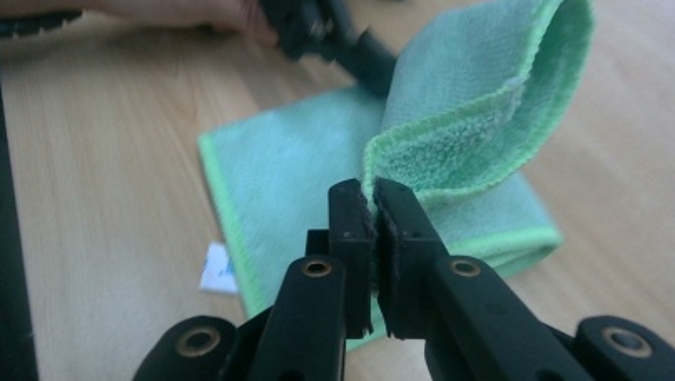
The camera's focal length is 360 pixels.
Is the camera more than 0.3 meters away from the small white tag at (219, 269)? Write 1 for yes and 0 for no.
0

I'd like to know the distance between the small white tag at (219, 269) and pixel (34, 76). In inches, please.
Roughly 7.7 inches.

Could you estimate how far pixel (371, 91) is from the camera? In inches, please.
Roughly 8.0 inches.

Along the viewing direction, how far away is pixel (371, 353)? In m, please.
Roughly 0.145 meters.

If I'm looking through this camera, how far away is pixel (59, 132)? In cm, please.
Roughly 21.0 centimeters.

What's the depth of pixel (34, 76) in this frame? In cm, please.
Roughly 23.5 centimeters.

